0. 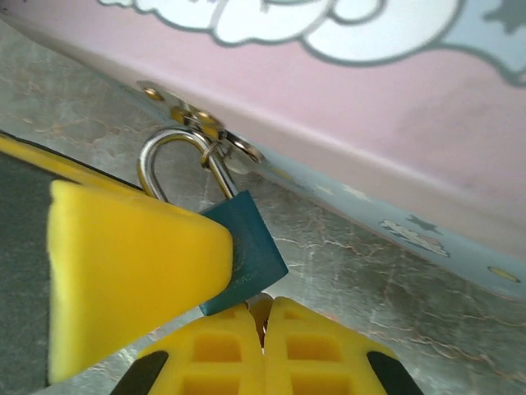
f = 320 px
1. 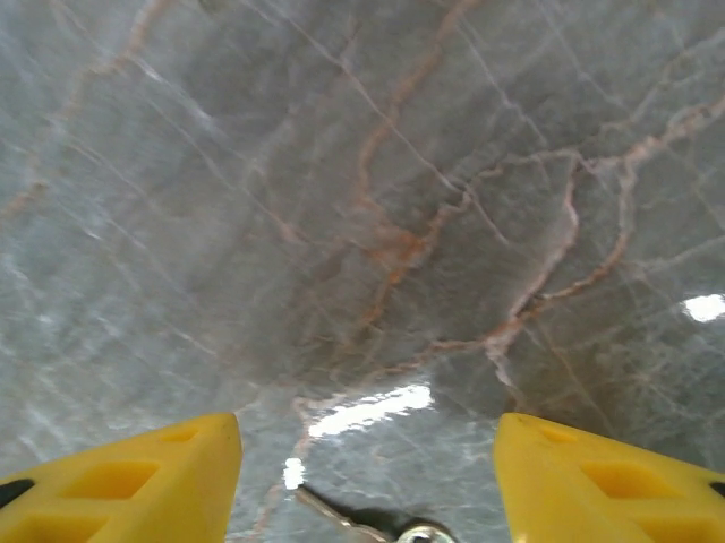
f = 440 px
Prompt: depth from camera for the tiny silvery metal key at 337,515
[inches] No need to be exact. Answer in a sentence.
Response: In camera coordinates, the tiny silvery metal key at 337,515 has a depth of 4 in.

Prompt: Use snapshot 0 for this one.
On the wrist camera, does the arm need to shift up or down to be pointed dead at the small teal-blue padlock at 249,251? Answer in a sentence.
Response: In image space, the end effector points at the small teal-blue padlock at 249,251 after moving up.

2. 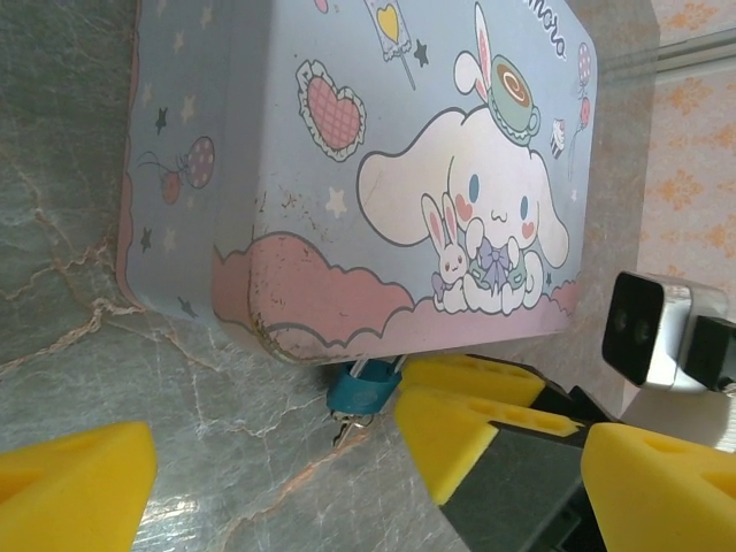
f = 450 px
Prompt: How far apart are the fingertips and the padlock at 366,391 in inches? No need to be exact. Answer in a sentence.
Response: The distance separating the padlock at 366,391 from the fingertips is 3 in.

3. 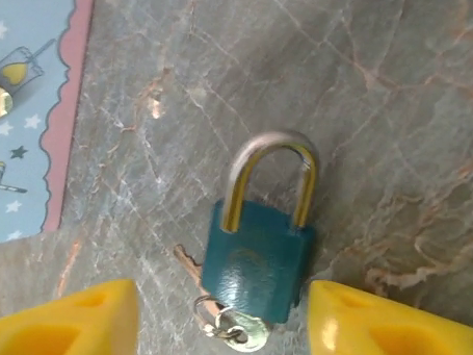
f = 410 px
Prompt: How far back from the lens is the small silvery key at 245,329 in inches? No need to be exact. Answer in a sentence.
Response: The distance from the camera to the small silvery key at 245,329 is 4 in.

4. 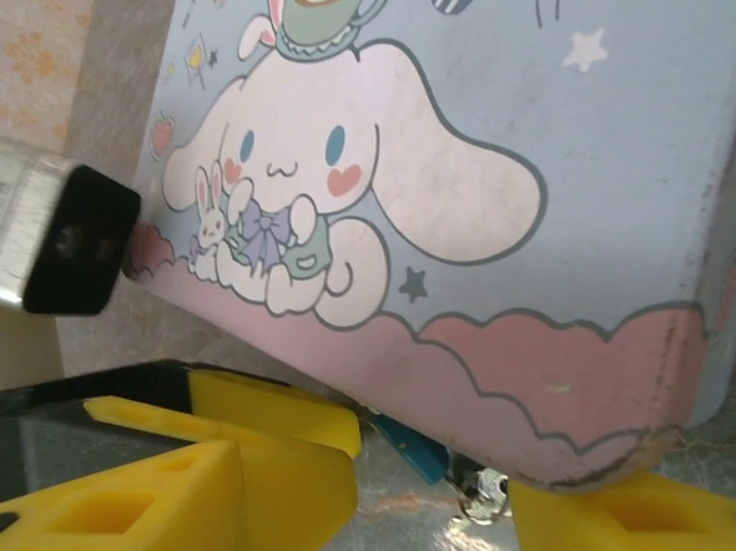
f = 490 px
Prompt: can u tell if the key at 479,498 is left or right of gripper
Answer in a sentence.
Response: Horizontally, the key at 479,498 is offset from the gripper to the right.

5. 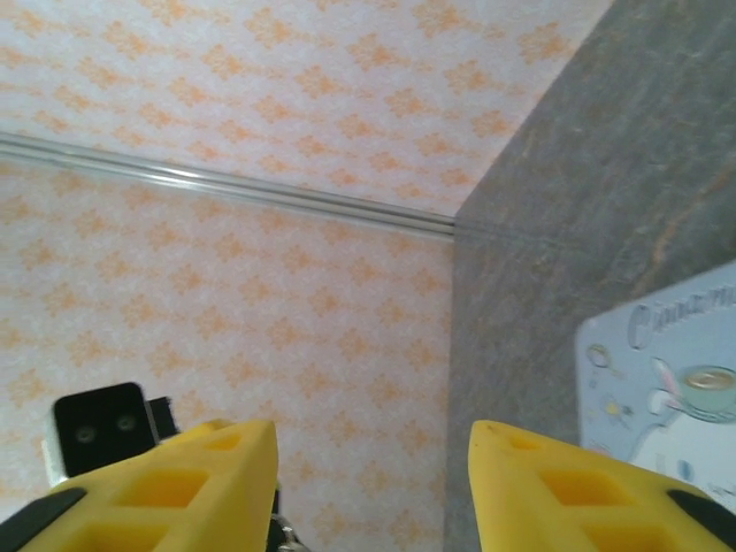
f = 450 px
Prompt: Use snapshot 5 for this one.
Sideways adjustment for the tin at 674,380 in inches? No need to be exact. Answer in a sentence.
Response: The off-center distance of the tin at 674,380 from the gripper centerline is 5 in right.

